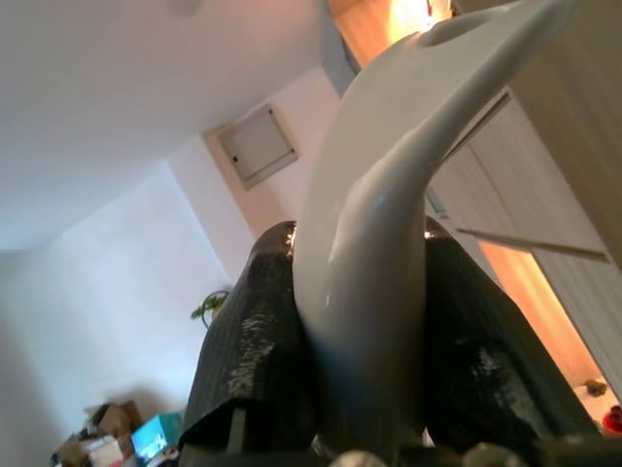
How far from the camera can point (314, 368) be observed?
0.209 ft

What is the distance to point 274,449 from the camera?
74 millimetres

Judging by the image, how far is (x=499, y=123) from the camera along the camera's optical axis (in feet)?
2.671

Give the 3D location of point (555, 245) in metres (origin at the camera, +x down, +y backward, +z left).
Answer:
(0.041, -0.884, -0.546)

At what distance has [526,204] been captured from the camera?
2.977 feet

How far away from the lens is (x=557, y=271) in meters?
0.957

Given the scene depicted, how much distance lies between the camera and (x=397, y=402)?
0.064 m

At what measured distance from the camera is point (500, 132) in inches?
32.77

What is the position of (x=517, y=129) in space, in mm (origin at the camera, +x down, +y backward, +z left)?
(-188, -758, -395)

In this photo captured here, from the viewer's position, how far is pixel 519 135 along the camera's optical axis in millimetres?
763

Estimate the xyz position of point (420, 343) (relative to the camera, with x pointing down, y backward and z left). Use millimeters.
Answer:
(19, -63, -17)

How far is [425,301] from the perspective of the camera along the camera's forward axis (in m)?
0.062
